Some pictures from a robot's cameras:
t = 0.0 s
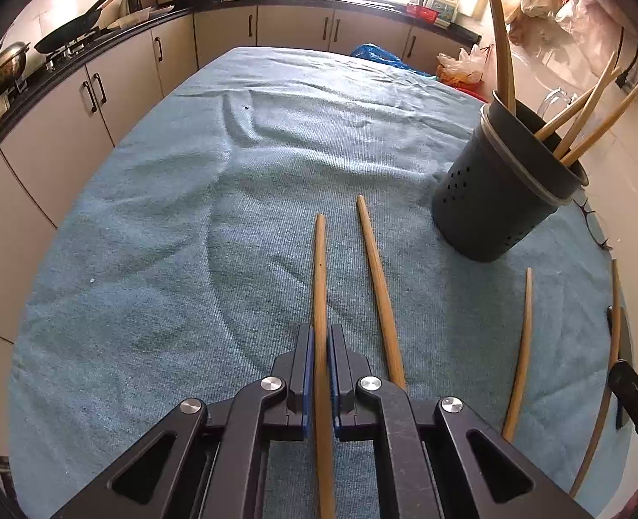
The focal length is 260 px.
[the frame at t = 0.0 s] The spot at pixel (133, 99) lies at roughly 700 mm from the camera.
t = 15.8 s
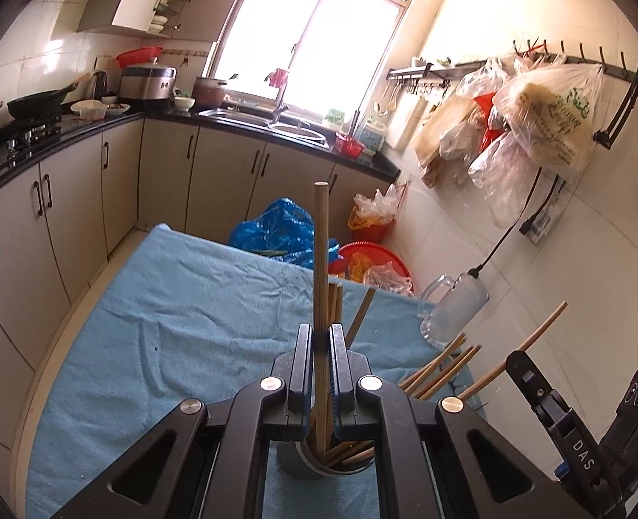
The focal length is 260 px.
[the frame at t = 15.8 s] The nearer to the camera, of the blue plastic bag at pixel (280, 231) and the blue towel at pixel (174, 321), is the blue towel.
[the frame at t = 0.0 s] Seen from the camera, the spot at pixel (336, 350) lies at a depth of 99 mm.
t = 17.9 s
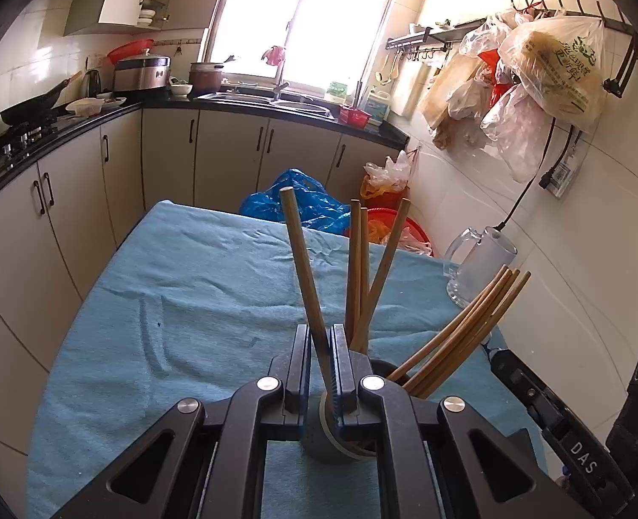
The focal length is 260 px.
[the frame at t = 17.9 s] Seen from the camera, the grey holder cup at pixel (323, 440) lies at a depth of 171 mm.
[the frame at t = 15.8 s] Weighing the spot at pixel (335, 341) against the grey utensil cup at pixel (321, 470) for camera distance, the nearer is the spot at pixel (335, 341).
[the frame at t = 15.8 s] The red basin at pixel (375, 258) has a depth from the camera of 978 mm.
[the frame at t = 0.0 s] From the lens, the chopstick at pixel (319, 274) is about 143 mm away.
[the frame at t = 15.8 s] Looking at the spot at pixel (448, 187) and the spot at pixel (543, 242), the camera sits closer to the spot at pixel (543, 242).
